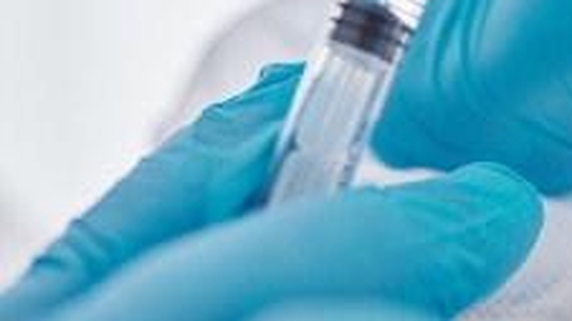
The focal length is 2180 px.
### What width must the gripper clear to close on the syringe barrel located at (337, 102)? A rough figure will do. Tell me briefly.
That'd be about 1 cm.

